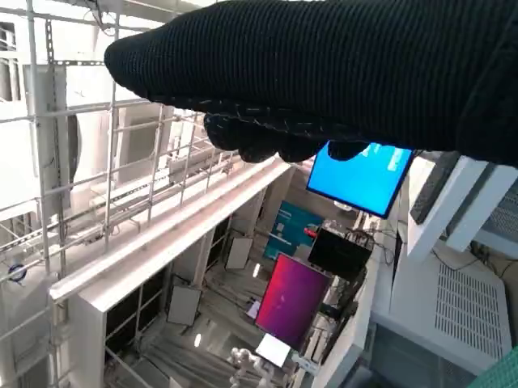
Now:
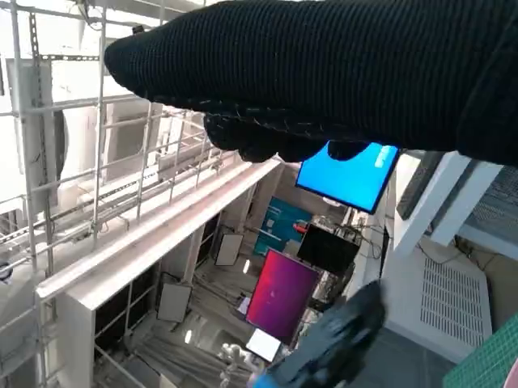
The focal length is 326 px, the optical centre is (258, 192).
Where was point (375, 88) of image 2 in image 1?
on the gripper
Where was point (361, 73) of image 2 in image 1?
on the gripper
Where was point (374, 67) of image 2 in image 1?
on the gripper
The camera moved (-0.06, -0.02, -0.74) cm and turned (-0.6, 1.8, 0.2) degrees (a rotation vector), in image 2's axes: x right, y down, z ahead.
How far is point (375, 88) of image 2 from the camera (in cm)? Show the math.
Match in image 1: it moves with the camera, so can't triangulate
Depth ≈ 5.5 cm
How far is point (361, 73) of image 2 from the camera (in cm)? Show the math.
Match in image 1: it moves with the camera, so can't triangulate
Depth ≈ 5.6 cm
